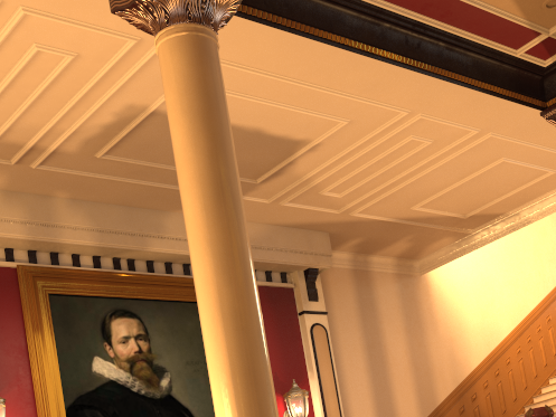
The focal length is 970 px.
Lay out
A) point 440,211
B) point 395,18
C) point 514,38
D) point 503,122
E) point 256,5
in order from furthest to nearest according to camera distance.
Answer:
point 440,211 → point 503,122 → point 514,38 → point 395,18 → point 256,5

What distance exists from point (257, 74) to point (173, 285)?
3.45 metres

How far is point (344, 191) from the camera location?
11.5 metres

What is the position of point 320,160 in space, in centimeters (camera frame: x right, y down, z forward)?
(43, -49, 1063)

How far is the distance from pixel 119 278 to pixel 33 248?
3.02 ft

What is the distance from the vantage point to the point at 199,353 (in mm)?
11332

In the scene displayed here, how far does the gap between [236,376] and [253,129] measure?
15.0 ft

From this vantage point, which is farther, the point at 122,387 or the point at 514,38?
the point at 122,387

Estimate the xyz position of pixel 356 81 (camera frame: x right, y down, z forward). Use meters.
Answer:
(0.68, -1.10, 9.15)

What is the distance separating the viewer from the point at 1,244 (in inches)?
411

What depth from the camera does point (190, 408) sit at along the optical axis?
10983 mm

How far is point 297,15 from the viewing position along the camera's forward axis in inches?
295

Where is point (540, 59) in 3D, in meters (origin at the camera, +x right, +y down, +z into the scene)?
(2.28, -1.32, 8.92)

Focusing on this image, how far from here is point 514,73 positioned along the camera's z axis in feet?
29.3

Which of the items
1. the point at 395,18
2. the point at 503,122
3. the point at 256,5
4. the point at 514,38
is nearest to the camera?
the point at 256,5

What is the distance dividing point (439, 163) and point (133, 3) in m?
5.41

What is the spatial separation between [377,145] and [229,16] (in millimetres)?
4137

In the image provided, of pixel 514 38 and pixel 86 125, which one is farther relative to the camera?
pixel 86 125

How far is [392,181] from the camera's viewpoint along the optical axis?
37.3ft

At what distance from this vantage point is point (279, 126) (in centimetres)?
980

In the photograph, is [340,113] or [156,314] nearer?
[340,113]

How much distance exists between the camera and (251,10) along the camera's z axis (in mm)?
7252

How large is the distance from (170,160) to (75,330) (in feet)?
6.65
